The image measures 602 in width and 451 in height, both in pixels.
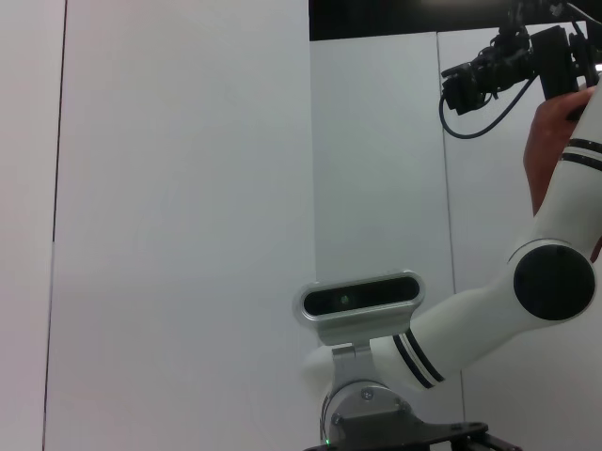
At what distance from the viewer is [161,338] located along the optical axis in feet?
2.735

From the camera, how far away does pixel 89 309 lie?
2.744 feet

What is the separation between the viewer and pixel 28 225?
0.793 m

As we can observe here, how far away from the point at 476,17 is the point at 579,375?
147.5 centimetres

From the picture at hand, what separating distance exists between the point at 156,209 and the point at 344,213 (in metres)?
0.616

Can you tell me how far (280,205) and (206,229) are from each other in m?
0.117

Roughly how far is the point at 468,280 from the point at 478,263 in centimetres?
4.6

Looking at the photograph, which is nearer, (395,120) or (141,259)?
(141,259)

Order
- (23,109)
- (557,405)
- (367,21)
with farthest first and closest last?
(367,21)
(557,405)
(23,109)

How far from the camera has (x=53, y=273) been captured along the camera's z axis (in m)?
0.840

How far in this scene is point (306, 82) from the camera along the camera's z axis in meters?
0.886

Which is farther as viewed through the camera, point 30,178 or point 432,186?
point 432,186

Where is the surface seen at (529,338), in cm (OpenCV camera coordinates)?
(53.5, 25.4, 132.1)

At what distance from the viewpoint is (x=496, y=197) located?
4.499 feet

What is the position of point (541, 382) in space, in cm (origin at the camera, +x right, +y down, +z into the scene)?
(55.5, 35.0, 130.4)

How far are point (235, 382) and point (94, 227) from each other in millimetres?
309

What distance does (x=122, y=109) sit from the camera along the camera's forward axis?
877mm

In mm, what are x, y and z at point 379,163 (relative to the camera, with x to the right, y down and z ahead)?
(206, -158, 1391)

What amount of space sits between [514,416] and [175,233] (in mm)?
896

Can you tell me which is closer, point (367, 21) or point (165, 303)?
point (165, 303)

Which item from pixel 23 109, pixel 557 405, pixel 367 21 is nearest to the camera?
pixel 23 109

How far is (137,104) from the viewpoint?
0.879m

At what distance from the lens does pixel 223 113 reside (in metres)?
0.879
